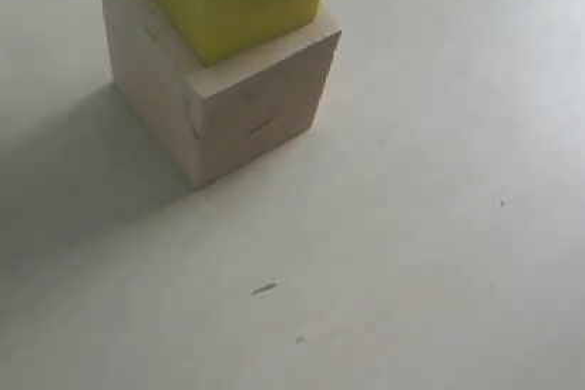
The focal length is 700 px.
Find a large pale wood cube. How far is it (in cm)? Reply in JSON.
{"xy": [218, 116], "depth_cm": 31.8}
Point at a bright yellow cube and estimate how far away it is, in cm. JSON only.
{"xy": [224, 16], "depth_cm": 28.2}
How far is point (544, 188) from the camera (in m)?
0.418
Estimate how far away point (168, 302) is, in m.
0.347
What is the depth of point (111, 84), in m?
0.383
